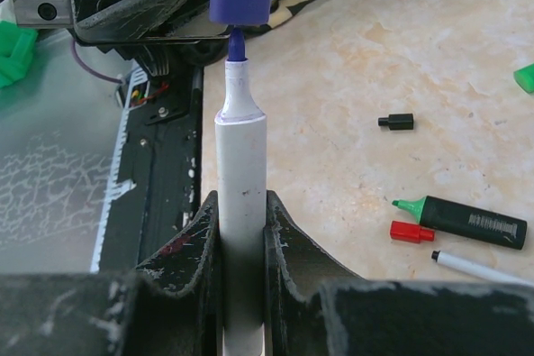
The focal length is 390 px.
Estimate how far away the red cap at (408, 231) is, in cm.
29.9
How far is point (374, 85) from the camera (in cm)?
43.8
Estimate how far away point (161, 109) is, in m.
0.546
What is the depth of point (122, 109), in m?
0.592
